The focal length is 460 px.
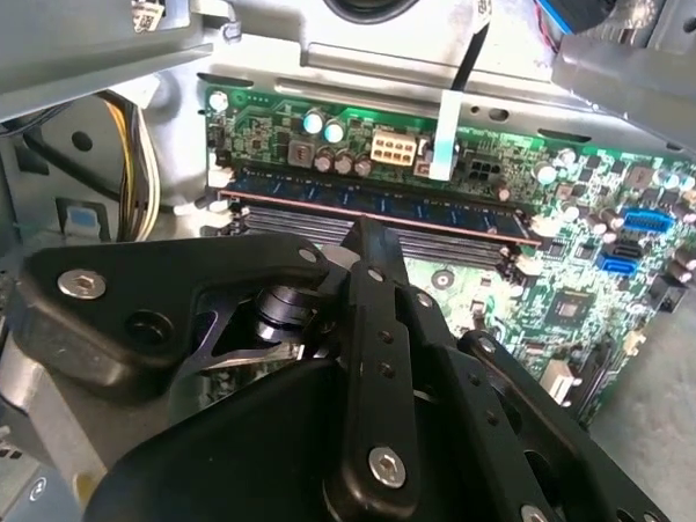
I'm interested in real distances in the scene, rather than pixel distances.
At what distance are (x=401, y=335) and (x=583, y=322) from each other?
0.637ft

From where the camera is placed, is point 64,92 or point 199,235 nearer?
point 64,92

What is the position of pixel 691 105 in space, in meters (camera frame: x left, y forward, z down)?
(-0.084, 0.109, -0.038)

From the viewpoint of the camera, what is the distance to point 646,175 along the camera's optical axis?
0.668 feet

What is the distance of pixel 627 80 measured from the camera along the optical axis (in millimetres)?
138

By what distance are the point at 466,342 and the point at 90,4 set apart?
12.6 centimetres

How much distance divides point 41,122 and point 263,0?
0.123 metres

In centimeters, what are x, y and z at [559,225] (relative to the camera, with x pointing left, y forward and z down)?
(-10.4, 22.1, -1.8)

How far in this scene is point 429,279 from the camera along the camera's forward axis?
0.241 meters

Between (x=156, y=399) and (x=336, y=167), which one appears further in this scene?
(x=336, y=167)

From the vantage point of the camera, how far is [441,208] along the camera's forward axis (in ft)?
0.661

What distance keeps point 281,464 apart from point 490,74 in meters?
0.193

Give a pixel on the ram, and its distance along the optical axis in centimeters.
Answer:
[449,213], 19.8 centimeters

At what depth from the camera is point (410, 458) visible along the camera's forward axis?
65 mm

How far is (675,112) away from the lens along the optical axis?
0.377 ft

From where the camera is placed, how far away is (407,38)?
0.198m

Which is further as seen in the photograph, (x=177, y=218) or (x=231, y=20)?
(x=177, y=218)

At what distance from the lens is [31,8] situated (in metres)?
0.092
